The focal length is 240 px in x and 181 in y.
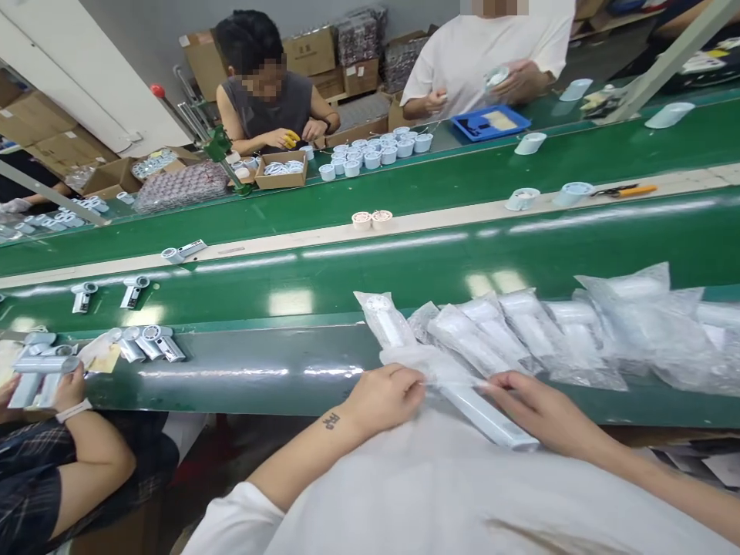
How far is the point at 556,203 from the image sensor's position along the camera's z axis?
84.8cm

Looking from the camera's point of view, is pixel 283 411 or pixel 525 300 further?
pixel 525 300

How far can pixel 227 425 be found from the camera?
40.45 inches

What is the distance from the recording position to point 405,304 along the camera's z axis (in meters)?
0.740

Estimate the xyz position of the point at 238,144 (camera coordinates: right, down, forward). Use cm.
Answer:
(-60.5, -83.6, 102.7)

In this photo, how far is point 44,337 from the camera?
0.548m

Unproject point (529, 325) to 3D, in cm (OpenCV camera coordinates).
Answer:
(29.2, 12.5, 58.9)

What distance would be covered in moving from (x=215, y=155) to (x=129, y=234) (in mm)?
730

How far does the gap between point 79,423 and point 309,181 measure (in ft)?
3.940

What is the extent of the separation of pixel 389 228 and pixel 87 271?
1.228m

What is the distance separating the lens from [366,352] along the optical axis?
601 millimetres

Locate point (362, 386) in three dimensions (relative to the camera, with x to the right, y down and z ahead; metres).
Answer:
(-0.011, 0.196, 0.340)

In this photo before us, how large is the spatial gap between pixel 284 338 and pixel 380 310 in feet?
0.869

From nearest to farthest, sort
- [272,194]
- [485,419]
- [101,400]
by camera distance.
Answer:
[485,419] < [101,400] < [272,194]

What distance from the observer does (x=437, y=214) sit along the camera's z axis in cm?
81.1

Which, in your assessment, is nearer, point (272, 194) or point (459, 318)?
point (459, 318)

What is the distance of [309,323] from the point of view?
2.102 ft

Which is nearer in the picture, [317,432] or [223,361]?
[317,432]

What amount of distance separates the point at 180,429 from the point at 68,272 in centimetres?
99.9

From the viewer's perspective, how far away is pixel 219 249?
0.758 m

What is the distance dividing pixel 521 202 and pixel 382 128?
142.5 centimetres

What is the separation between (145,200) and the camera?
860 mm

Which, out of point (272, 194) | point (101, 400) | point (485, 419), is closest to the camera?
point (485, 419)
